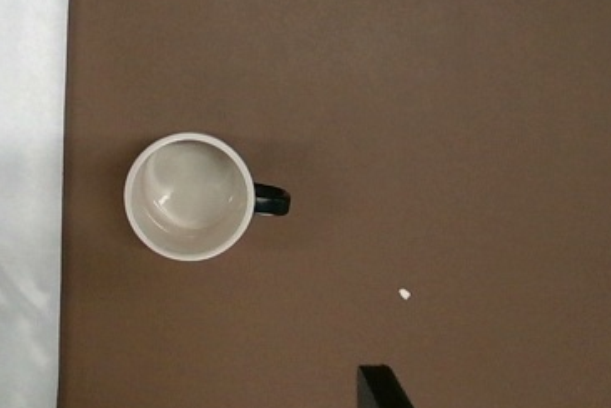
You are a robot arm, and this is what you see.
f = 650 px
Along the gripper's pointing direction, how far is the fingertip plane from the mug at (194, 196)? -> 390 millimetres in the pointing direction.
